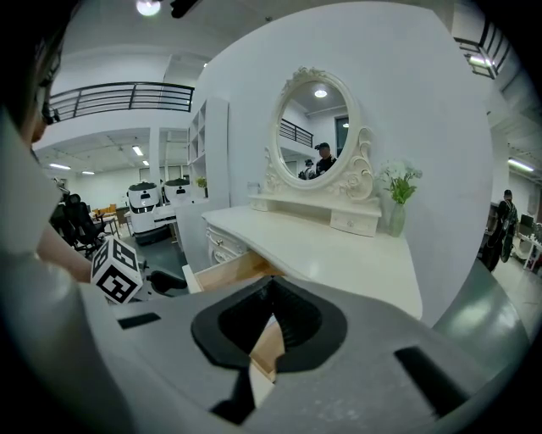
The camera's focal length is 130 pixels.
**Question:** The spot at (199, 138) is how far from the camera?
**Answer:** Approximately 125.5 cm

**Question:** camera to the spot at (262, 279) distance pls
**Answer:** Approximately 9.9 cm

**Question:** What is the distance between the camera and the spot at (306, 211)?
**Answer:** Approximately 66.7 cm

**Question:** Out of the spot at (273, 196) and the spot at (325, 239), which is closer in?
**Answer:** The spot at (325, 239)

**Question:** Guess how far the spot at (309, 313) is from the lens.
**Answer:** Approximately 6.4 cm

